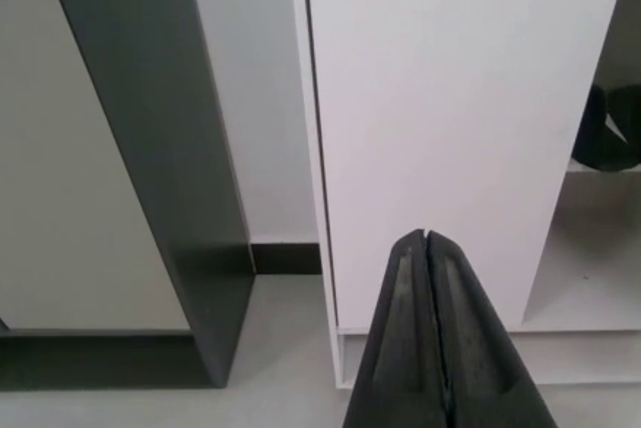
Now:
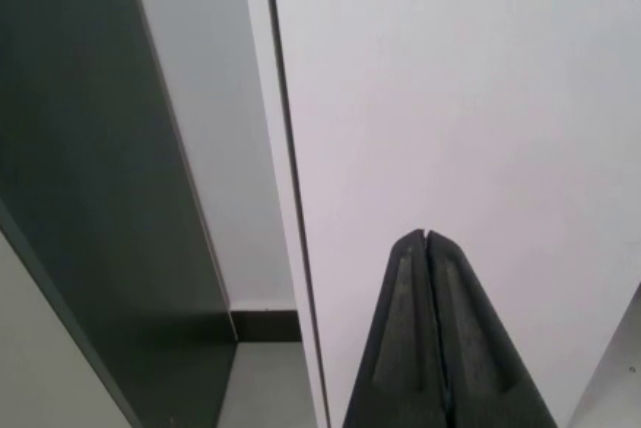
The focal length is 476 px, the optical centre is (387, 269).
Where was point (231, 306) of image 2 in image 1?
[251, 238]
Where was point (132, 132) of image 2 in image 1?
[182, 71]
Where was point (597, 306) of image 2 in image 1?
[537, 189]
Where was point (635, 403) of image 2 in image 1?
[587, 302]
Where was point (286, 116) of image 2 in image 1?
[309, 29]
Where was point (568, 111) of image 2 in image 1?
[499, 25]
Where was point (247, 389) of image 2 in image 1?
[265, 309]
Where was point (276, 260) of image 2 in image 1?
[291, 197]
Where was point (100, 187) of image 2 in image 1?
[162, 107]
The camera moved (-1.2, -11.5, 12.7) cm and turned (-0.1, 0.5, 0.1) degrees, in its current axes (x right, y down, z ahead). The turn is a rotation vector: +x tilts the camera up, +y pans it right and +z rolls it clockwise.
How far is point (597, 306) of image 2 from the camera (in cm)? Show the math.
Same point in image 1: (537, 189)
Lens distortion: small
Corrected for the turn = (537, 189) rotated by (0.1, -0.5, -0.1) degrees = (532, 188)
Parallax in y = 188 - 306 = -118 px
Pixels from centre = 188 - 269 = -81 px
Depth = (focal length * move down - pixels from centre * move ahead) / parallax = (476 * (-11.5) - (-81) * 12.7) / (-118) = (-5474 - (-1028.7)) / (-118) = -4445.3 / (-118) = 37.7 cm
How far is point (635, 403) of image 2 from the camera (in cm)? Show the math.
Same point in image 1: (587, 302)
Lens distortion: small
Corrected for the turn = (587, 302) rotated by (0.1, -0.5, -0.1) degrees = (582, 301)
Parallax in y = 301 - 403 = -102 px
Pixels from centre = 301 - 269 = 32 px
Depth = (focal length * move down - pixels from centre * move ahead) / parallax = (476 * (-11.5) - 32 * 12.7) / (-102) = (-5474 - 406.4) / (-102) = -5880.4 / (-102) = 57.7 cm
